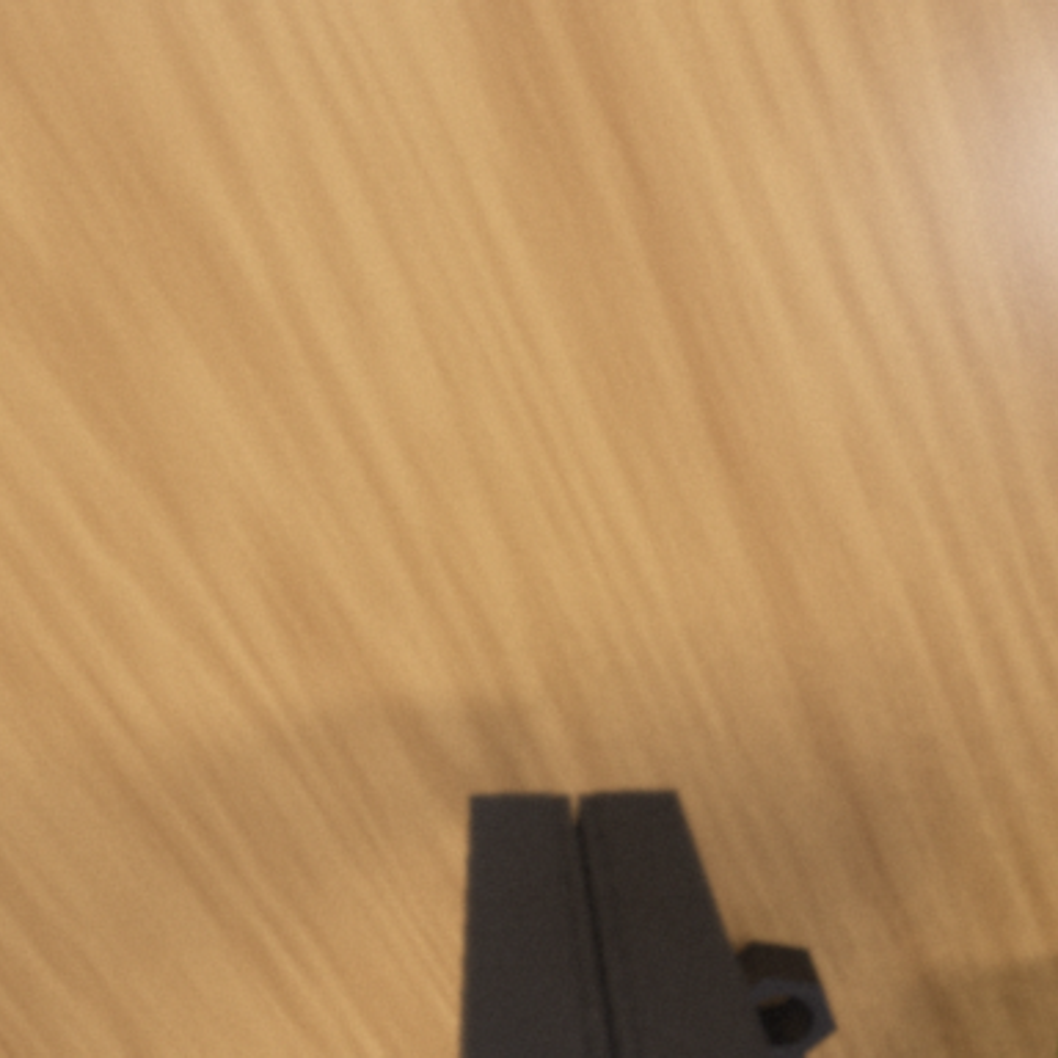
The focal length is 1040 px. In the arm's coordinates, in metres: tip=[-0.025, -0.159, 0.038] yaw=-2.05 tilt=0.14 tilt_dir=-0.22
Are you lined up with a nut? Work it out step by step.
Nut: at (789, 1015)
Going straight down, the gripper lands at: (559, 742)
Error right in the picture ~ 0.030 m
Error up in the picture ~ -0.040 m
Picture right, in the arm's axes = (cos(yaw), sin(yaw)) = (cos(-2.05), sin(-2.05)) = (-0.461, -0.887)
Picture up, in the arm's axes = (-sin(yaw), cos(yaw)) = (0.887, -0.461)
Move = error right * picture right + error up * picture up = 0.030 * (-0.461, -0.887) + (-0.040) * (0.887, -0.461) = (-0.049, -0.008) m
Target = tip + move = (-0.025, -0.159) + (-0.049, -0.008) = (-0.074, -0.167) m
Length of the move = sqrt((-0.049)**2 + (-0.008)**2) = 0.050 m
Lined up (within 0.02 m)? 0.050 >= 0.02, so no
